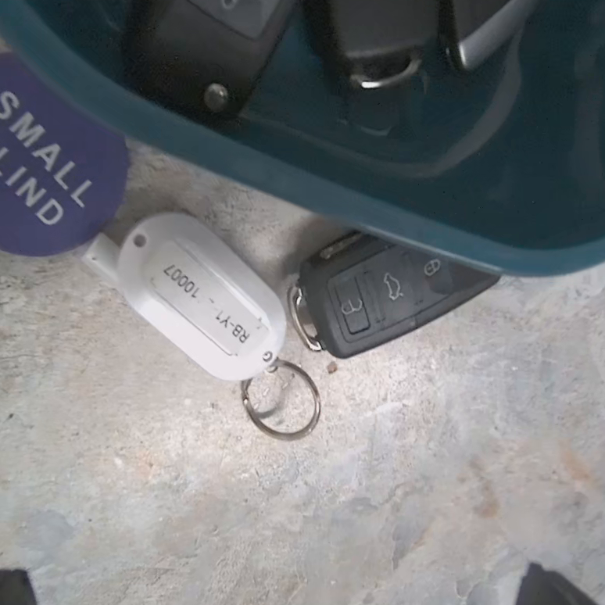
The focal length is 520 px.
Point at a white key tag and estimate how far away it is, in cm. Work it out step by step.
Position in the image: (202, 295)
Edges: (184, 352), (259, 276)
Span in pixels = √((259 − 184)² + (352 − 276)²) = 107 px
Physical span ≈ 2.9 cm
Distance from the camera = focal length × physical span / span in pixels = 520 × 2.9 / 107 = 14.1 cm
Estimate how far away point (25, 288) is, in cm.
14.2
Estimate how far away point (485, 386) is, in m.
0.193
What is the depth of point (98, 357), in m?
0.152
